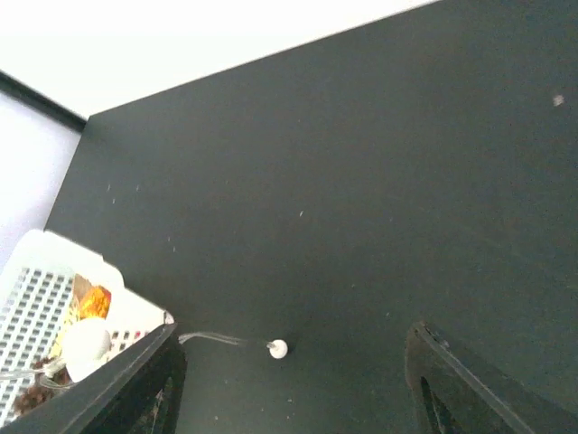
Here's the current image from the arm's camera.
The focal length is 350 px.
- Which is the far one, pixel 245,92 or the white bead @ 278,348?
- Of the pair pixel 245,92 and the white bead @ 278,348, the one farther out is pixel 245,92.
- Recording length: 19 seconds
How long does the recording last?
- The recording lasts 19 seconds.
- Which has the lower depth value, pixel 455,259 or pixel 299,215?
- The nearer to the camera, of pixel 455,259 and pixel 299,215, is pixel 455,259.
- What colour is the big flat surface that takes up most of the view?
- The surface is dark grey.
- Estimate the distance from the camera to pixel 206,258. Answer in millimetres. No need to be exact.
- The distance from the camera to pixel 206,258 is 409 millimeters.
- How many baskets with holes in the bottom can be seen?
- Just one
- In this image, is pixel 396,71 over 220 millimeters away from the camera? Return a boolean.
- True
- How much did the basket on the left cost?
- I can't tell the basket's price from a photo.
